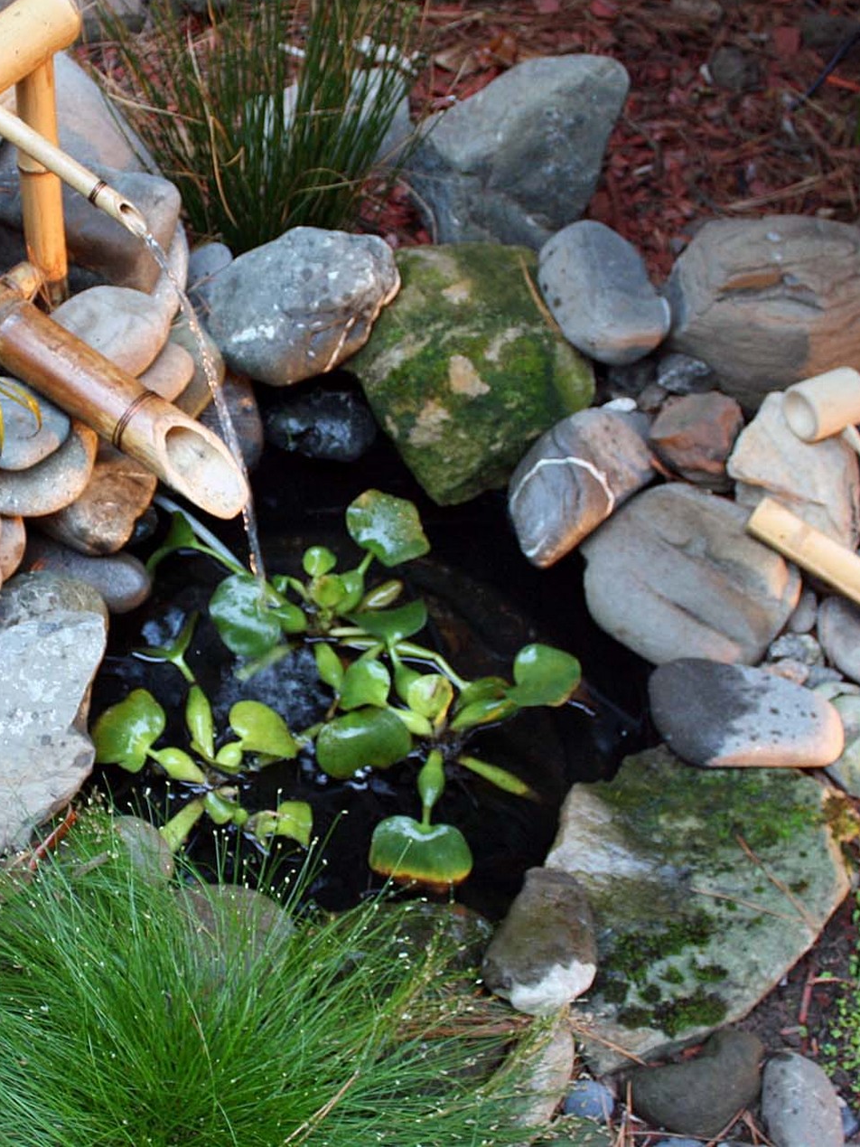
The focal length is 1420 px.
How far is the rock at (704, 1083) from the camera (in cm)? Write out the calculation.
Edge pixels: (633, 1112), (764, 1050)
Actual span ≈ 21.8 cm
Span in pixels = √((764 - 633)² + (1112 - 1050)²) = 145 px
Depth = focal length × actual span / span in pixels = 1420 × 21.8 / 145 = 213.5 cm
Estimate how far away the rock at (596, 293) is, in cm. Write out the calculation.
Edge pixels: (564, 227), (641, 359)
Actual span ≈ 32.4 cm
Span in pixels = √((641 - 564)² + (359 - 227)²) = 153 px
Depth = focal length × actual span / span in pixels = 1420 × 32.4 / 153 = 300.7 cm
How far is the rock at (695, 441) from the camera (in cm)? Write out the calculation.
Edge pixels: (712, 391), (713, 490)
Actual span ≈ 20.1 cm
Span in pixels = √((713 - 712)² + (490 - 391)²) = 99 px
Depth = focal length × actual span / span in pixels = 1420 × 20.1 / 99 = 288.3 cm
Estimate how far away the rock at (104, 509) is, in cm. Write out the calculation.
Edge pixels: (136, 461), (63, 544)
Actual span ≈ 21.5 cm
Span in pixels = √((136 - 63)² + (544 - 461)²) = 111 px
Depth = focal length × actual span / span in pixels = 1420 × 21.5 / 111 = 275.0 cm
